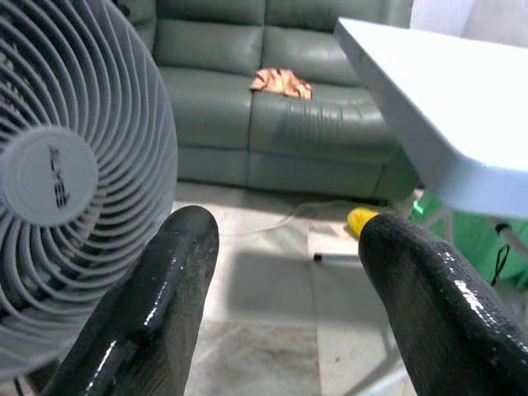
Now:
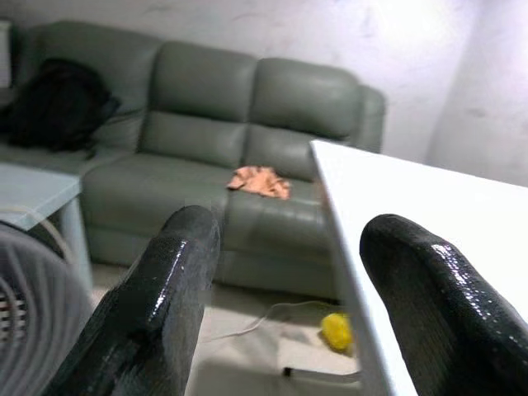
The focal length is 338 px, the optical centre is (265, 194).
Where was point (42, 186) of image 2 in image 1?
hidden
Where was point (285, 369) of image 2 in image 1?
[316, 255]
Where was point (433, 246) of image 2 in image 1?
on the gripper
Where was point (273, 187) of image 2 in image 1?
[295, 88]
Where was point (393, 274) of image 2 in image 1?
on the gripper
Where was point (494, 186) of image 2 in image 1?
out of view
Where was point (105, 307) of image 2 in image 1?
on the gripper
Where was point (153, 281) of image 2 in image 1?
on the gripper
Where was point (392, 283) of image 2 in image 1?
on the gripper
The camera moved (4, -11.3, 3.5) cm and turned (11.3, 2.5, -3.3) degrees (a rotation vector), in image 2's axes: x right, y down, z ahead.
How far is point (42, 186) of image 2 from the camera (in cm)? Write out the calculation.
Same point in image 1: hidden, so can't triangulate
Depth ≈ 96.0 cm
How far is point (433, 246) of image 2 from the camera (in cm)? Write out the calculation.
Same point in image 1: it moves with the camera, so can't triangulate
Depth ≈ 7.4 cm
